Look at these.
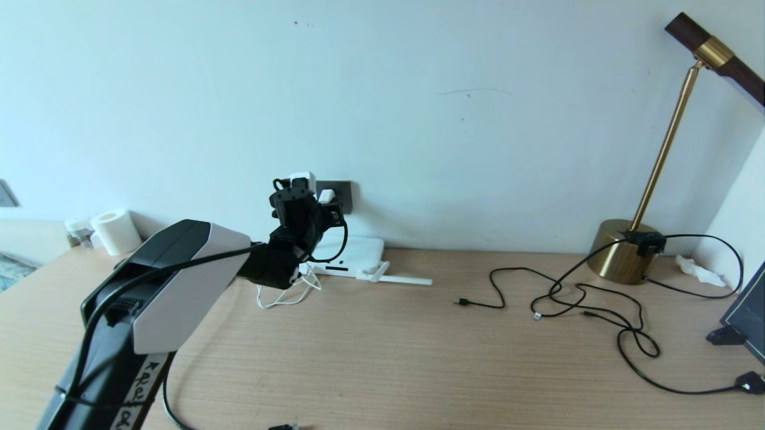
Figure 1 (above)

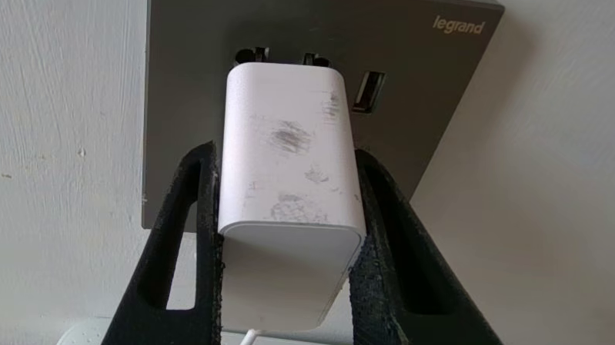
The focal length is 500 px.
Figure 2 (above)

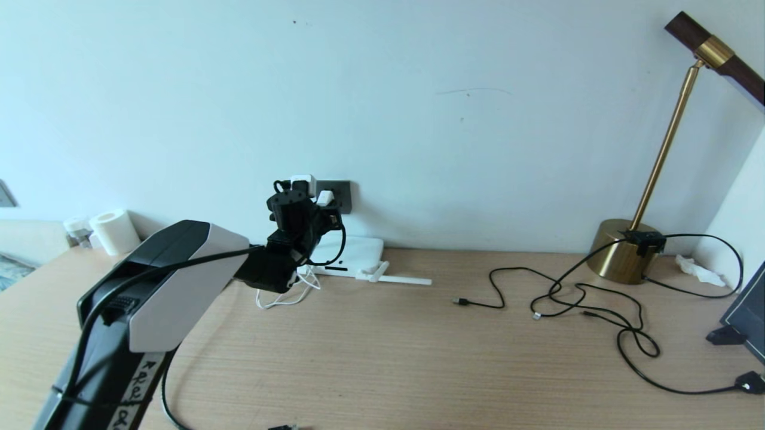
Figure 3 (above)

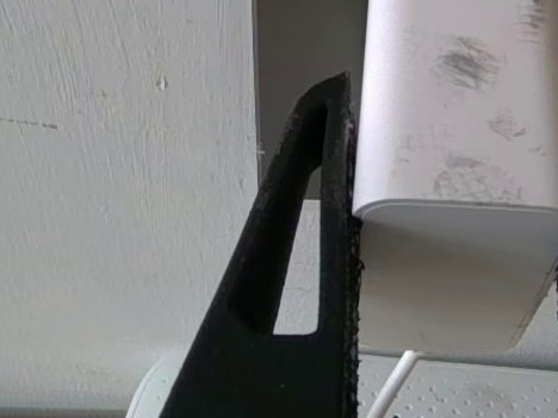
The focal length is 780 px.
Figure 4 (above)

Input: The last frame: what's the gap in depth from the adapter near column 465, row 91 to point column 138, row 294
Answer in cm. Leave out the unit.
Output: 11
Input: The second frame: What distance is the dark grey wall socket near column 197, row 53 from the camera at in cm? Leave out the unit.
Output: 13
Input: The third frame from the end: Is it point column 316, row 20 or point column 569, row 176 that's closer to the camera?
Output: point column 316, row 20
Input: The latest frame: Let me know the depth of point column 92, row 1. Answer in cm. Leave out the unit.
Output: 15
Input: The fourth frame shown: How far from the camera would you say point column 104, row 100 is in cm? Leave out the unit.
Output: 17
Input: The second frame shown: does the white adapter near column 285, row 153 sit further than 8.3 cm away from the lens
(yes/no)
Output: Yes
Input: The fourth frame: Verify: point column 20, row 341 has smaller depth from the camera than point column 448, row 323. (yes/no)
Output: No
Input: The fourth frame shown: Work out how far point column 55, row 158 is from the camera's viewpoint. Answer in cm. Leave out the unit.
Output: 19
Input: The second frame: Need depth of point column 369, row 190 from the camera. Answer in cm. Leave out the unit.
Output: 11
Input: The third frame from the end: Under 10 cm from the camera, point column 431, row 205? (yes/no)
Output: No
